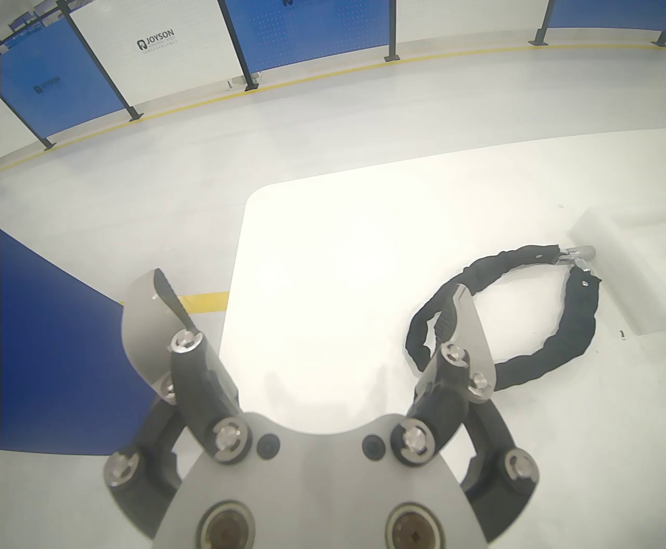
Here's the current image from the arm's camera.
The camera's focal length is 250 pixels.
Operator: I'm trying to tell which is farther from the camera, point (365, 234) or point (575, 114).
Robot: Point (575, 114) is farther.
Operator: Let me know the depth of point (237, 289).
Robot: The camera is 0.38 m from point (237, 289).
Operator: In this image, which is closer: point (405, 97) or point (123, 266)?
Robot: Point (123, 266) is closer to the camera.
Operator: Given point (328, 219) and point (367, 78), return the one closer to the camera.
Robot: Point (328, 219) is closest.
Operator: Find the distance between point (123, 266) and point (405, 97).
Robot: I get 2.38 m.
